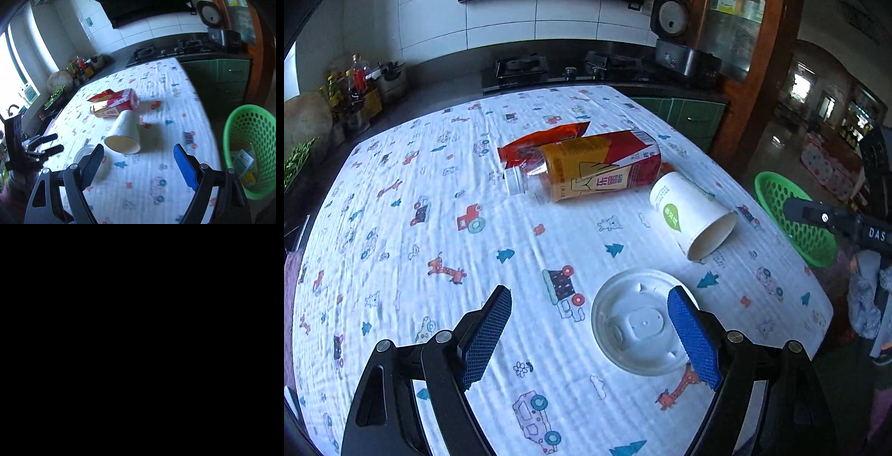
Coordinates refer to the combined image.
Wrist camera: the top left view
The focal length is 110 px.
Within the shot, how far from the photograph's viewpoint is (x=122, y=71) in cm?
64.9

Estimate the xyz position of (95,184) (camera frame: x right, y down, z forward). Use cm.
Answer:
(-9.4, 15.2, 19.1)

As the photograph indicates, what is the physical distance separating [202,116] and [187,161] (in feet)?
0.599

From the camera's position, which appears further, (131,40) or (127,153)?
(131,40)

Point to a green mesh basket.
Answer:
(250, 137)

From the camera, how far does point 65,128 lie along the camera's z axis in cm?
42.1

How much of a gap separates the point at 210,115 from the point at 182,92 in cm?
86.0

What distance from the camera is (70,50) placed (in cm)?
94.2

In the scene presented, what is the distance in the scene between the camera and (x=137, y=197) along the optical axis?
150 millimetres

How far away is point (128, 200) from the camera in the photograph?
149 mm

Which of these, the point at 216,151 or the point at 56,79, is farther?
the point at 56,79

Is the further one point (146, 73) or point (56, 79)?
point (56, 79)

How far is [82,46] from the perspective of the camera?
1.005 meters

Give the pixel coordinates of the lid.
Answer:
(84, 152)

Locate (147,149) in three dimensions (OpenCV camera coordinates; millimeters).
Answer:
(20, 69, 216)

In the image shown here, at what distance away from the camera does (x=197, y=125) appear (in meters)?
0.208

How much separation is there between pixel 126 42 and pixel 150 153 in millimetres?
1204

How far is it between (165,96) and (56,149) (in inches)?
12.72

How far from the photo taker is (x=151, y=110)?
295 millimetres
